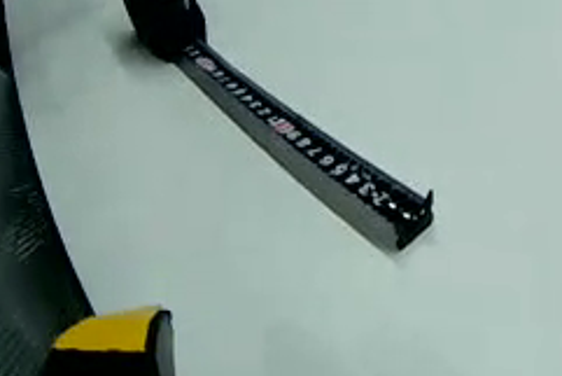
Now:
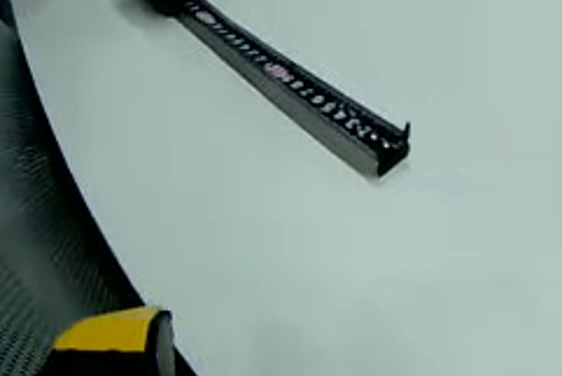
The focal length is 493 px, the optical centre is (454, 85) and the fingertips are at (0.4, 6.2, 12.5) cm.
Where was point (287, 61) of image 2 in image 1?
[294, 115]
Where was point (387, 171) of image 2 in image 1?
[407, 244]
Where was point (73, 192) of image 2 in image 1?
[62, 258]
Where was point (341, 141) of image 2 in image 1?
[355, 209]
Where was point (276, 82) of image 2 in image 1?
[281, 140]
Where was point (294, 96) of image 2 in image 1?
[301, 157]
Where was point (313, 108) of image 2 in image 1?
[322, 171]
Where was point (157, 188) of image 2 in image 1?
[151, 259]
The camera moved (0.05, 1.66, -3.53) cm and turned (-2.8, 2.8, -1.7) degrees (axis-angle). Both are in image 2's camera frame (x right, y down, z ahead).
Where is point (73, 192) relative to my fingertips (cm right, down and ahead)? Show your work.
Match in image 1: (62, 258)
Lens distortion: too large to triangulate
Depth by eye ≈ 22.9 cm
Right of the camera ≈ -23.2 cm
Down from the camera ≈ 6.5 cm
Offset = (right, down, depth) - fingertips = (-23.2, 6.5, 22.9) - (0.4, 6.2, 12.5) = (-23.6, 0.3, 10.4) cm
Would the fingertips close on that exact spot? no
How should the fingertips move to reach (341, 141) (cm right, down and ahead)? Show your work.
Match in image 1: (355, 209)
Lens distortion: too large to triangulate
Depth by eye ≈ 26.8 cm
Right of the camera ≈ -6.3 cm
Down from the camera ≈ 3.1 cm
Offset = (right, down, depth) - fingertips = (-6.3, 3.1, 26.8) - (0.4, 6.2, 12.5) = (-6.7, -3.1, 14.3) cm
Would the fingertips close on that exact spot? no
